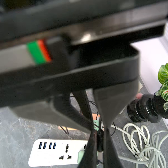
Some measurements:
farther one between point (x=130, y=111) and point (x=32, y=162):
point (x=130, y=111)
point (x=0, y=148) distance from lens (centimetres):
25.2
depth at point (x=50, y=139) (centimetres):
25.8
